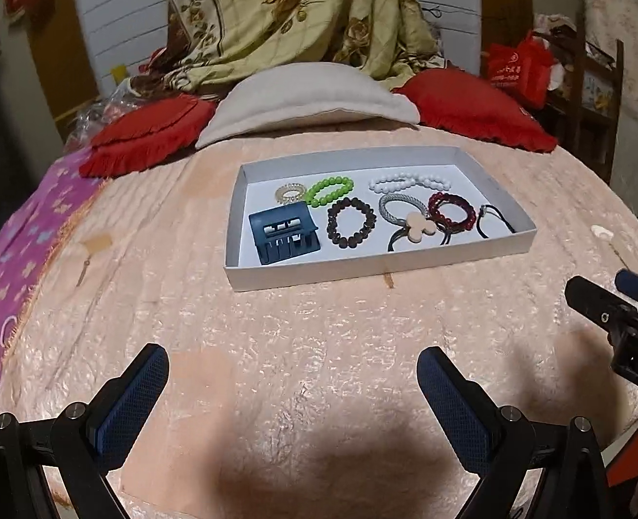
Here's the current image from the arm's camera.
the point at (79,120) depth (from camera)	25.6 in
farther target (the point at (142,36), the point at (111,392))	the point at (142,36)
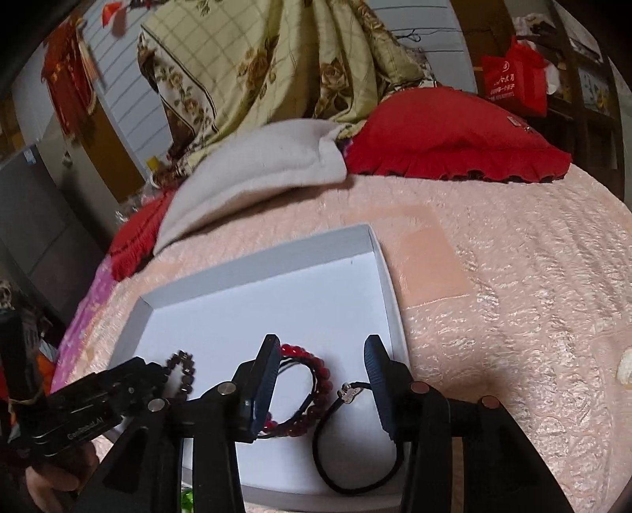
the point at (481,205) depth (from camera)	8.5 in
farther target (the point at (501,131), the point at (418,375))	the point at (501,131)
